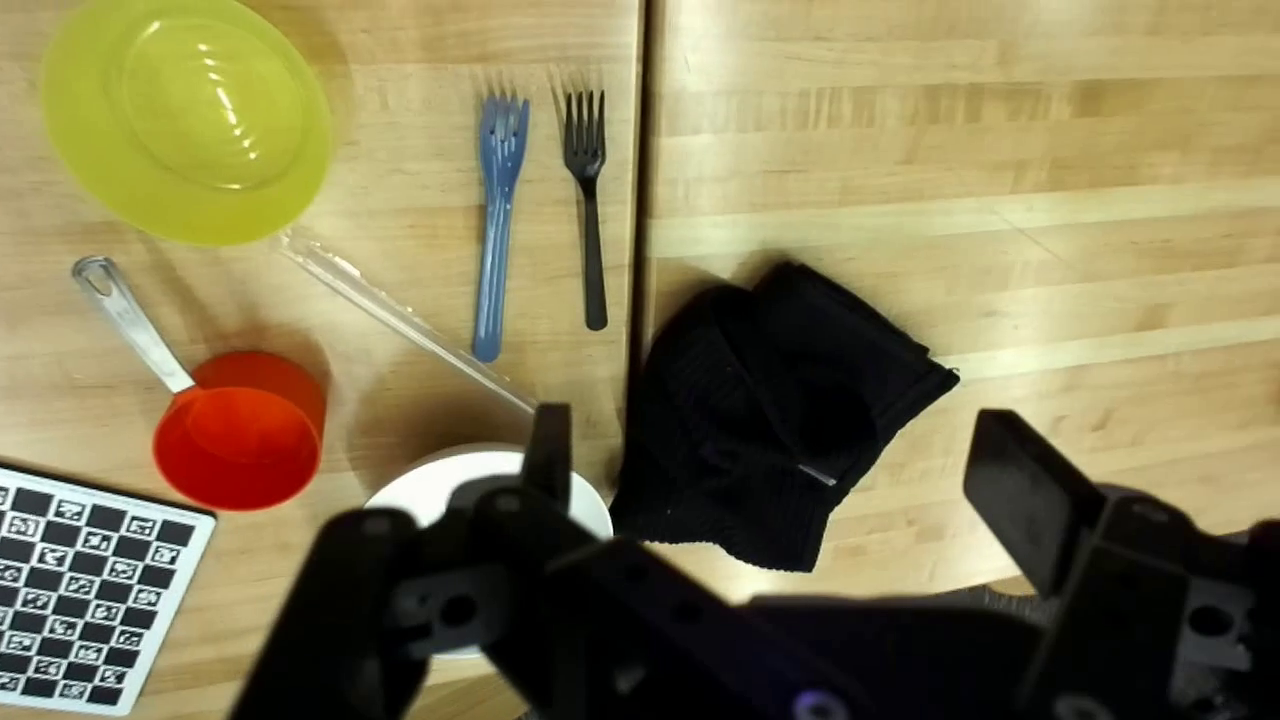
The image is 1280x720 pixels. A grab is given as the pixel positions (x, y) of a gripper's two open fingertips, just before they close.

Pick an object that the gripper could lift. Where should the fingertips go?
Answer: [[221, 342], [228, 394]]

